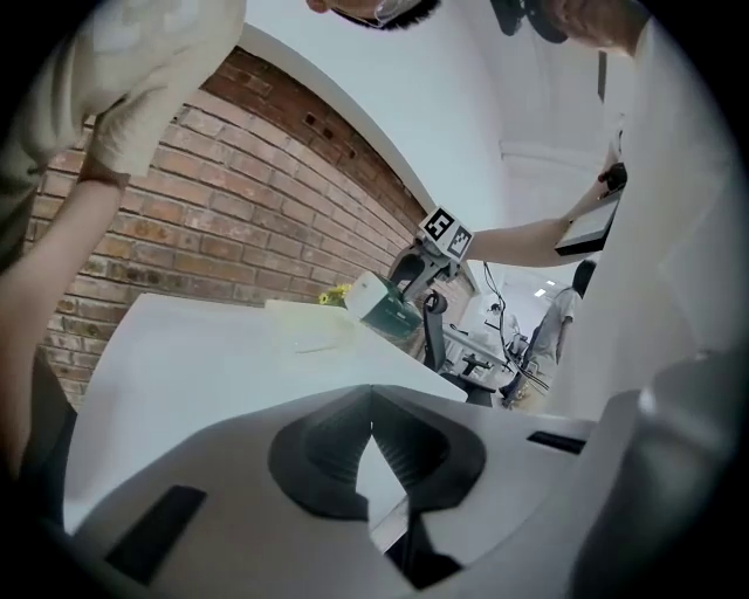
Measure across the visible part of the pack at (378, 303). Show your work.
Physical size ≈ 16.4 cm
Opposite edges: (350, 286), (418, 328)
Apparent size = √((418 − 350)² + (328 − 286)²) = 80 px
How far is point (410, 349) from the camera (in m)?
1.647
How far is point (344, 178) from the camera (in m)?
0.565
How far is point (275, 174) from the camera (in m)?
0.408
